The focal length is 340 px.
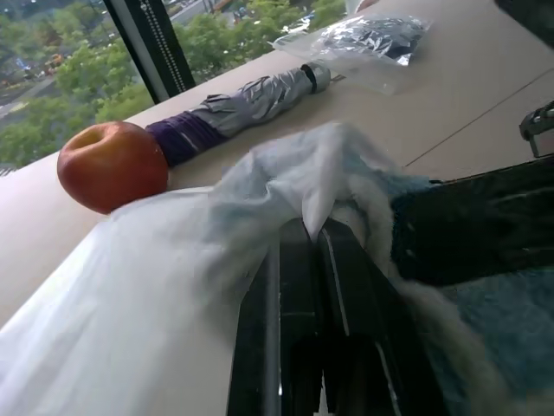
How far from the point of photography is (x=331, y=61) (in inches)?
16.27

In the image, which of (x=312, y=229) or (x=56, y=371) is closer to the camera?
(x=312, y=229)

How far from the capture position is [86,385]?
6.34 inches

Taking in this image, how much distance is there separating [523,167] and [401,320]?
75mm

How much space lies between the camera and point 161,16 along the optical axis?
833mm

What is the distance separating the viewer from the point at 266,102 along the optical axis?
1.177ft

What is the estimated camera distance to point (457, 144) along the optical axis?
0.279 m

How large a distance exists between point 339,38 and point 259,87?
0.181 metres

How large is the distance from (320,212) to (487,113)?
0.285m

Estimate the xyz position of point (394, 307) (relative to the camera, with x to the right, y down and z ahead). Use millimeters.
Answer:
(22, 19, 64)

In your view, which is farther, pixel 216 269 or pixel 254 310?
pixel 216 269

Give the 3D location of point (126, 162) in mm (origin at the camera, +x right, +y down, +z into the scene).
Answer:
(-124, -38, 281)

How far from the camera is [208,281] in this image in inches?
4.40

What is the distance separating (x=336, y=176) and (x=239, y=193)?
36 millimetres

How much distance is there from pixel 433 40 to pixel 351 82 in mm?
139

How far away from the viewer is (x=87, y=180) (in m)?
0.268

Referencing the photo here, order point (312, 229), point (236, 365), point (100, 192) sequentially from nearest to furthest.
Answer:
point (236, 365) < point (312, 229) < point (100, 192)

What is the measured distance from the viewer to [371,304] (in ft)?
0.205

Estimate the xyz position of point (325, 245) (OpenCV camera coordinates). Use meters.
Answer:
(0.011, 0.008, 0.077)

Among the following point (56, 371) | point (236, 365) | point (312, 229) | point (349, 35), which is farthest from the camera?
point (349, 35)

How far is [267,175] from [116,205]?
0.705 ft

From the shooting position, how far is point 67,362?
0.171 m

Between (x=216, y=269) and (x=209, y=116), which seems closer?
(x=216, y=269)
